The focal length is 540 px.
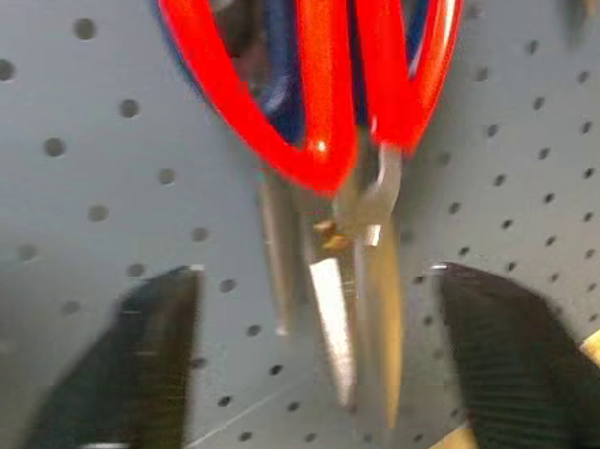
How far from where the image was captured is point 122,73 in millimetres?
144

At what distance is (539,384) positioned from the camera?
0.071 m

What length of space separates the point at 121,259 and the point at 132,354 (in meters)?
0.103

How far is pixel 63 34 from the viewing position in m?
0.134

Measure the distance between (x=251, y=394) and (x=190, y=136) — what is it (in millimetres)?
113

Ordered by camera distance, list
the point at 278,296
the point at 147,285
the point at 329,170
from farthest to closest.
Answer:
the point at 278,296
the point at 329,170
the point at 147,285

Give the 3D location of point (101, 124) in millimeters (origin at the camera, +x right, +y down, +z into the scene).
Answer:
(-56, -28, 148)

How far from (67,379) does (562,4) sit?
8.27 inches

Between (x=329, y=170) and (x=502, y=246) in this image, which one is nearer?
(x=329, y=170)

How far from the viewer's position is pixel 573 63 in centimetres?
21.7

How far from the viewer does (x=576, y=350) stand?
7.6cm

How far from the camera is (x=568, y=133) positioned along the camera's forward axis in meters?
0.233

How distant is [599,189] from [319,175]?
0.634ft

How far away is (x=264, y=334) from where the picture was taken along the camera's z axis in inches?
8.13

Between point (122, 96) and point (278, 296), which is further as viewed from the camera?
point (278, 296)

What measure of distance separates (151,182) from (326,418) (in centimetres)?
14.3

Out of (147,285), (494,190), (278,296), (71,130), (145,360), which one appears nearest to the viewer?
(145,360)

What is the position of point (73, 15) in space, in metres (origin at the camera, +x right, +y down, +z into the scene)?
(-0.057, -0.053, 0.133)

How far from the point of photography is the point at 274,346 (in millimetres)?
211

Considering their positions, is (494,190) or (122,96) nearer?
(122,96)

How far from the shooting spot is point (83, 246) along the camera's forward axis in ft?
0.530

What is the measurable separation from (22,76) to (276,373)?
0.477ft

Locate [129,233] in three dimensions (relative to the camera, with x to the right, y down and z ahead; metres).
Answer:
(-0.054, 0.003, 0.166)
